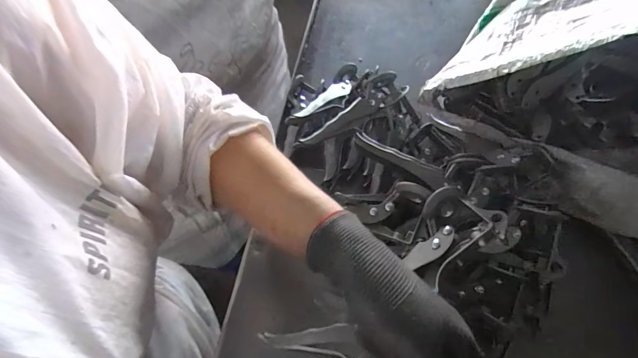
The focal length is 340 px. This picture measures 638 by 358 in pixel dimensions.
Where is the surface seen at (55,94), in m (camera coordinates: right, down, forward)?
(-0.144, -0.046, 0.187)

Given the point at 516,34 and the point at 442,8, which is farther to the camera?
the point at 442,8

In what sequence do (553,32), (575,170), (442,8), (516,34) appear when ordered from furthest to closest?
(442,8)
(575,170)
(516,34)
(553,32)

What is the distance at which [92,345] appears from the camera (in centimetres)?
17.5

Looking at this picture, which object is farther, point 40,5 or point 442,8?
point 442,8

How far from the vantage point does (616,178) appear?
34.8 cm

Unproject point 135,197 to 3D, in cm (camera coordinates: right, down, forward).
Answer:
(-12.7, 1.3, 23.6)

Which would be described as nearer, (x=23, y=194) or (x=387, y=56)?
(x=23, y=194)

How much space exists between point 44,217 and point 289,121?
29.4 centimetres

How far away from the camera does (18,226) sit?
15.2cm

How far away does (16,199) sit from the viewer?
15.2 centimetres

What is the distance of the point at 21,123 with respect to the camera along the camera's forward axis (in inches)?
6.40

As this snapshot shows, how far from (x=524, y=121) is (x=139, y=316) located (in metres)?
0.425

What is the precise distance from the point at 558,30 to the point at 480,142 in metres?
0.151

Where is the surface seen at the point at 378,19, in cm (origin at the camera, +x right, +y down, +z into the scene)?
(12.2, -32.7, 69.7)

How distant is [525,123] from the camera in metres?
0.395

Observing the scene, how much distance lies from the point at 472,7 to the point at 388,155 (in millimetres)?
492

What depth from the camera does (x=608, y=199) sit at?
350 millimetres

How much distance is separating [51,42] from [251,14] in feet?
2.243

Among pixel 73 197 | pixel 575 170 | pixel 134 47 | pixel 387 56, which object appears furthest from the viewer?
pixel 387 56

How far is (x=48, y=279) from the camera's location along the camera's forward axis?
0.161m

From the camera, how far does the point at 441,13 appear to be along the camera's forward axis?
2.227 ft

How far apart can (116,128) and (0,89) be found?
0.189 feet
